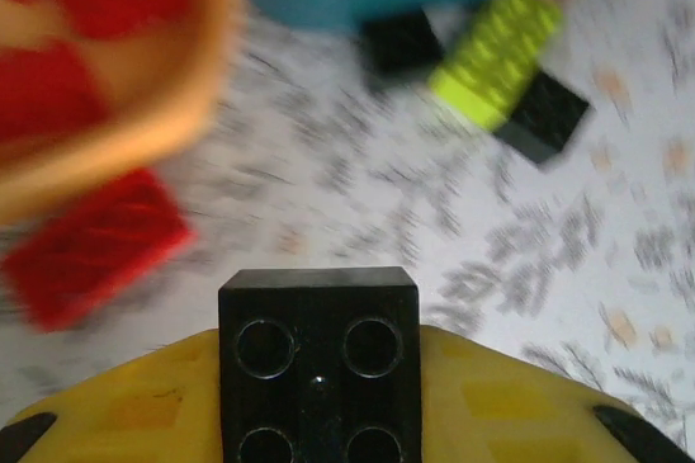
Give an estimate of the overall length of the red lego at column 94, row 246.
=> approx. 6.5 centimeters
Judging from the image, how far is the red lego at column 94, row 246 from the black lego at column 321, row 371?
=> approx. 13.6 centimeters
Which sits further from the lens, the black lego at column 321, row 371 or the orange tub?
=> the orange tub
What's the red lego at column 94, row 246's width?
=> approx. 3.6 centimeters
